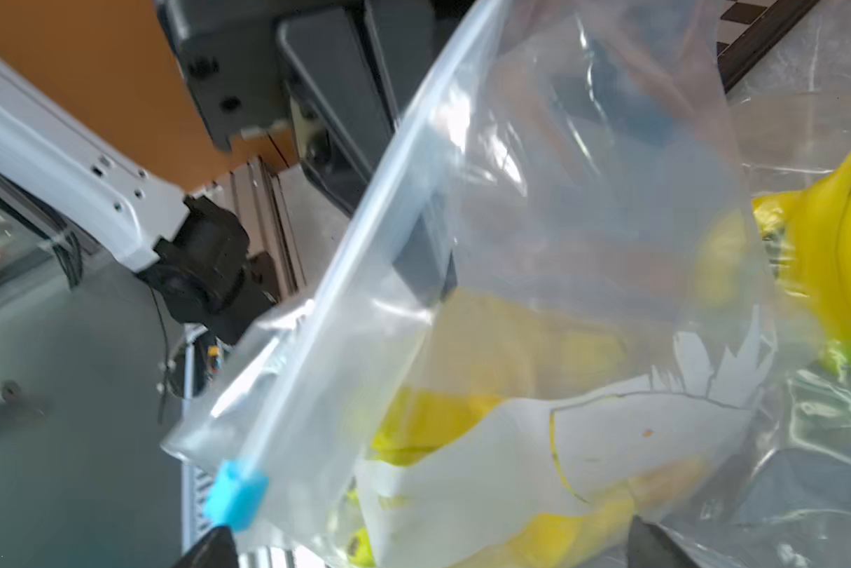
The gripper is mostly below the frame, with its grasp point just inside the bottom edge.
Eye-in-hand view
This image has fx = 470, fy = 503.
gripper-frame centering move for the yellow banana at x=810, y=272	273 mm to the right; 60 mm down.
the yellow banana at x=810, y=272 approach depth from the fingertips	251 mm.
